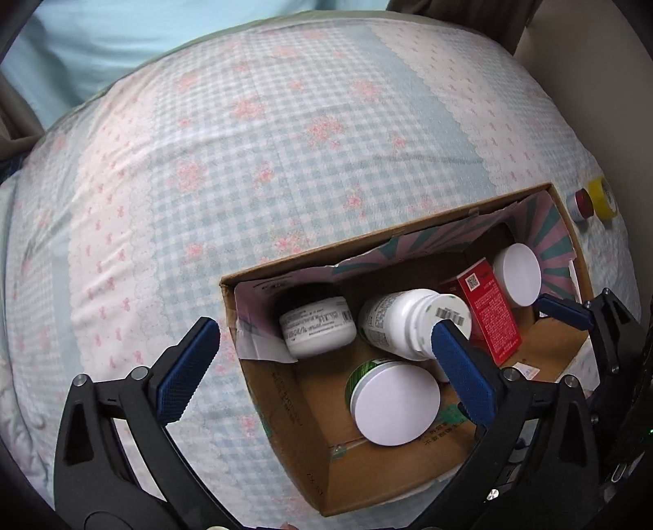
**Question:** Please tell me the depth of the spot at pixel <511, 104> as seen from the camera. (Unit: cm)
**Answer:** About 33.6 centimeters

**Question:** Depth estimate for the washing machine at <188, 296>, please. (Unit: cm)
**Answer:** Not found

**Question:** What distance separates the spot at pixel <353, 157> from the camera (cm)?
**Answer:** About 27.0 centimeters

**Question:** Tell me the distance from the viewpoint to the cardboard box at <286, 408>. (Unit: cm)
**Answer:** About 14.4 centimeters

